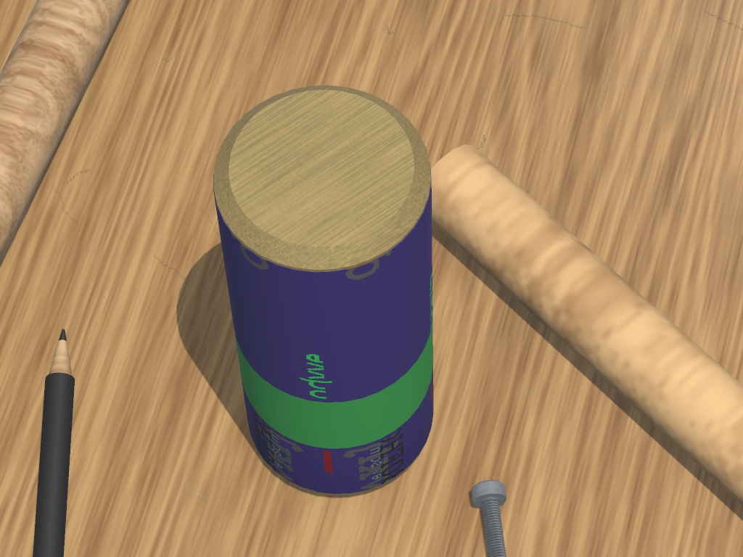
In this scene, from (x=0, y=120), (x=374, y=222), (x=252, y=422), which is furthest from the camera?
(x=0, y=120)

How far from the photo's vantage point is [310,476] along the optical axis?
713 millimetres

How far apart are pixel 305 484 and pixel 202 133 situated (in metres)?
0.13

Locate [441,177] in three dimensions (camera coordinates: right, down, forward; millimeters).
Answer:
(20, -29, 749)

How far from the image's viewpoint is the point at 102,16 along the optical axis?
78.6 cm

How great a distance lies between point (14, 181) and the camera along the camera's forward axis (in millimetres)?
755

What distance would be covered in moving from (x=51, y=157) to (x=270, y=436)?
126mm

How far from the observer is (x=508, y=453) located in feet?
2.40

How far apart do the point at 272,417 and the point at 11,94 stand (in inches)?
5.61

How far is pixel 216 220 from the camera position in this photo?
77.2 centimetres

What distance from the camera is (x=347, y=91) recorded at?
0.63m

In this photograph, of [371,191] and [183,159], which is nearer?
[371,191]

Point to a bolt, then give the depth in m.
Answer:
(490, 506), 0.715 m

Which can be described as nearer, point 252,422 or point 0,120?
point 252,422

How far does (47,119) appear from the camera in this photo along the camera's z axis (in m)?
0.77

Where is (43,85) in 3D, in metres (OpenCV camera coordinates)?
(-0.098, -0.058, 0.768)

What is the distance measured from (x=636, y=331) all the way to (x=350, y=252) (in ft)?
0.45

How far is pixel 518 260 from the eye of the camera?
0.74 metres
